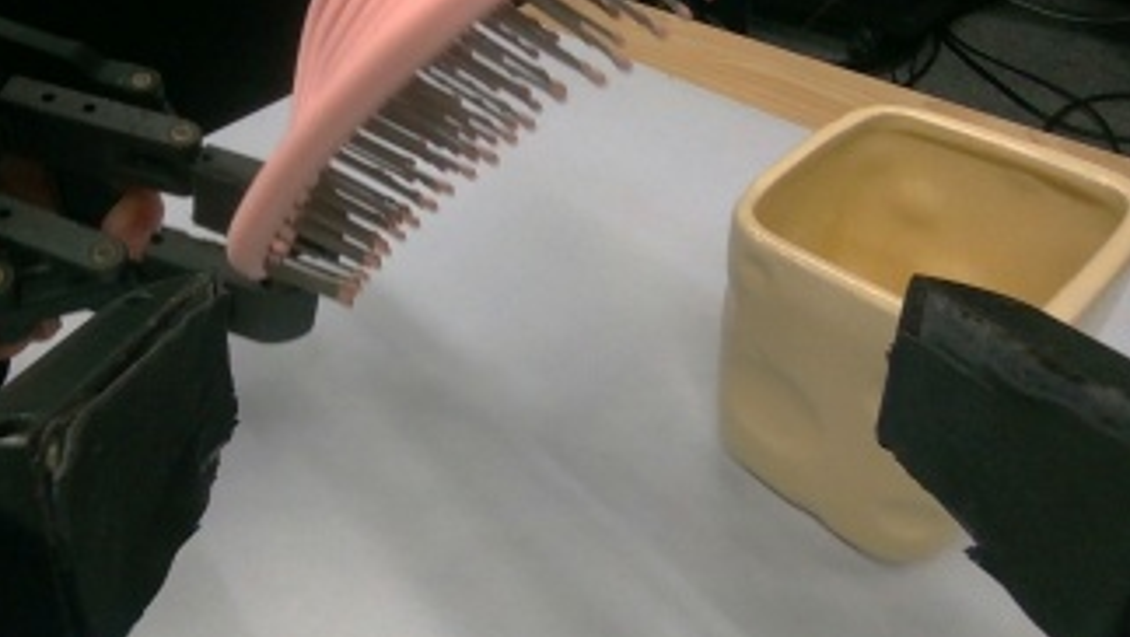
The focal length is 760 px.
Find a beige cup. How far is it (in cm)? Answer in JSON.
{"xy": [907, 190], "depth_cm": 24.4}
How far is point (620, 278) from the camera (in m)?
0.356
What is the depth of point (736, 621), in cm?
23.7
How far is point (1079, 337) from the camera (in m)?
0.073
